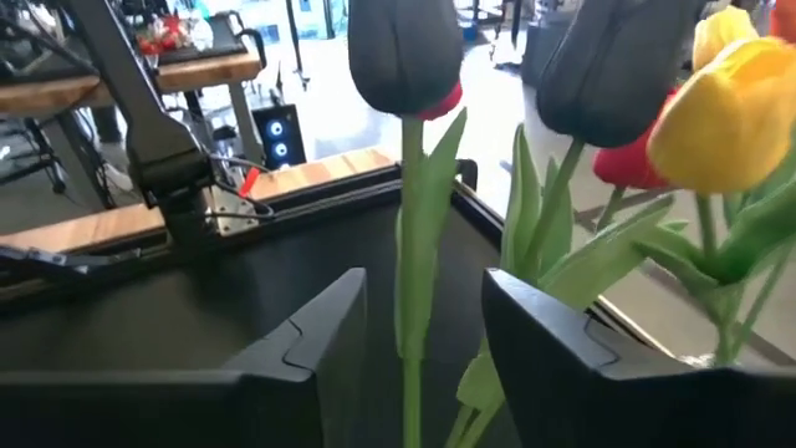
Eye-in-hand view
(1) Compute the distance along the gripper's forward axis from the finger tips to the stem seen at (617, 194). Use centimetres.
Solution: Approximately 5.9 centimetres.
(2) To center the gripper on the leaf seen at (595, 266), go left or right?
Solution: Right for the leaf seen at (595, 266).
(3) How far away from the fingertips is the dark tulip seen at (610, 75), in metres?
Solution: Close to 0.073 metres.
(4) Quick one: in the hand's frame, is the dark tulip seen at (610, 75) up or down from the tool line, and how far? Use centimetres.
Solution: The gripper's vertical error to the dark tulip seen at (610, 75), expressed in its own frame, is 5.4 centimetres up.
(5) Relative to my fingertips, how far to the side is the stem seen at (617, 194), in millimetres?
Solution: Roughly 79 millimetres to the right for the stem seen at (617, 194).
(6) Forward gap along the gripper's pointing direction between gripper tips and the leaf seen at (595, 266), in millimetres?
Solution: 44 millimetres ahead.
